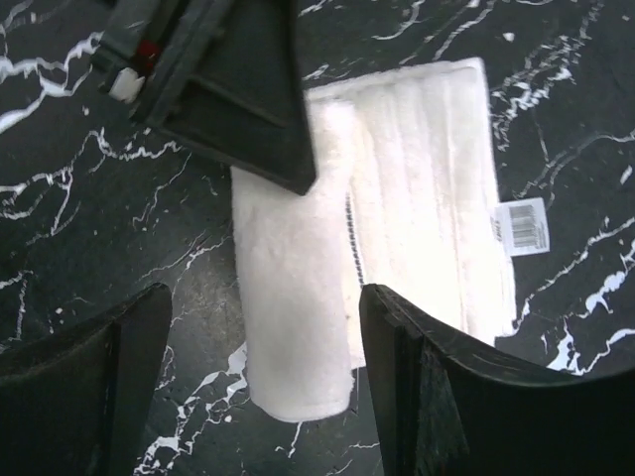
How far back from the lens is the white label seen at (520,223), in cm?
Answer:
24.1 cm
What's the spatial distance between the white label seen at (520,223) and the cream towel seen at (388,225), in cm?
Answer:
7.5 cm
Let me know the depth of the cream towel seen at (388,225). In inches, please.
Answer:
9.6 in
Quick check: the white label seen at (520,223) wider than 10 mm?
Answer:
yes
